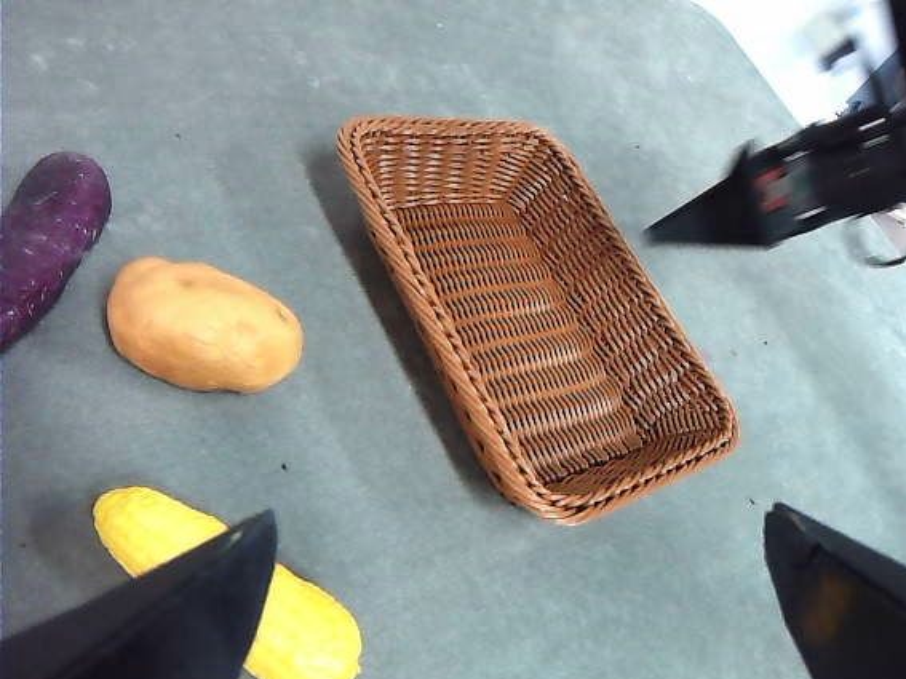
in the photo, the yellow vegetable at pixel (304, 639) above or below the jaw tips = below
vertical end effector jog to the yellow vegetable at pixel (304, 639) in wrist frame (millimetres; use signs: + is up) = -137
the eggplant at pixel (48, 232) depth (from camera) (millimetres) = 360
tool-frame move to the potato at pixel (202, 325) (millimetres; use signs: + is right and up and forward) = [-155, -24, 225]
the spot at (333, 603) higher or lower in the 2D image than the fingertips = lower
